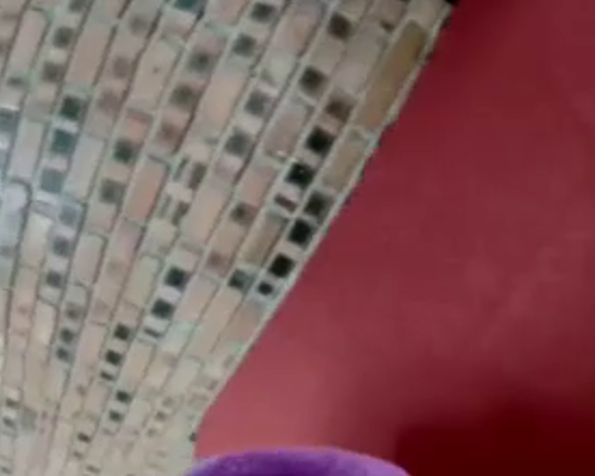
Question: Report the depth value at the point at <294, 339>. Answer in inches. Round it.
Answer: 13 in

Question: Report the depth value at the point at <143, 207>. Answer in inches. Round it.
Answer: 22 in

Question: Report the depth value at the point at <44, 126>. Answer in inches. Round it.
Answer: 19 in

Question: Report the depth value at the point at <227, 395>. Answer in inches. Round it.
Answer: 16 in

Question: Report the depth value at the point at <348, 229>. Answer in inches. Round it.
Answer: 14 in

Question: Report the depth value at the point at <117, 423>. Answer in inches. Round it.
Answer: 26 in

